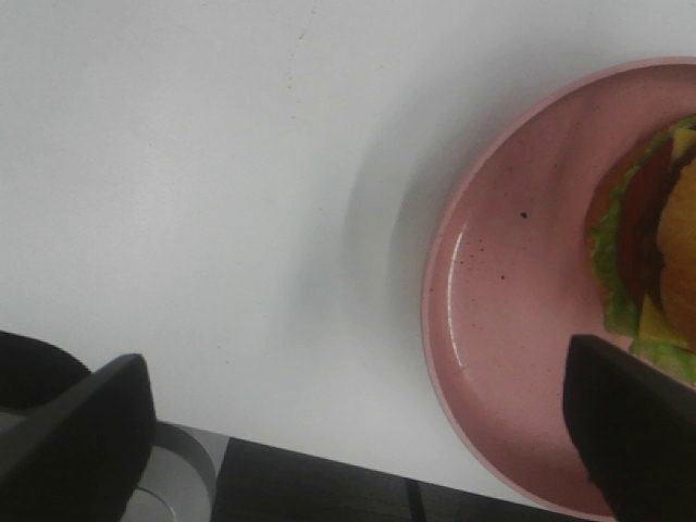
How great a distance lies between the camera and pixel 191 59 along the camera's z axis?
0.232 metres

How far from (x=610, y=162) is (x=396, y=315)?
12.0cm

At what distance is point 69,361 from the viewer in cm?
25.5

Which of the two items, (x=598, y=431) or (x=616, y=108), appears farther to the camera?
(x=616, y=108)

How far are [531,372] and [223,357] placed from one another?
145mm

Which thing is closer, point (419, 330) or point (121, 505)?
point (121, 505)

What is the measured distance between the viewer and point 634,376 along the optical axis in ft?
0.322

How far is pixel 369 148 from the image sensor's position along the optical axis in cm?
24.2

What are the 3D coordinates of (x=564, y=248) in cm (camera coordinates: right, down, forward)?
(10.0, 0.3, 25.3)

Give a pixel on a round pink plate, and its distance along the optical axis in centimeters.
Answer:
(512, 326), 25.5 centimeters

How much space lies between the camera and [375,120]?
0.241 meters

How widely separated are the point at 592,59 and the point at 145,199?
0.206 metres

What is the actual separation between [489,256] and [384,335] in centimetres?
6.1

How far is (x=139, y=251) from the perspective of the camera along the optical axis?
9.70 inches

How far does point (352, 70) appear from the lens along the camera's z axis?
238 millimetres

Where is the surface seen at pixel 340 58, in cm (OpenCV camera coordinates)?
(-0.3, -7.9, 23.6)

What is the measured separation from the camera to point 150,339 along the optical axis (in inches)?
9.90
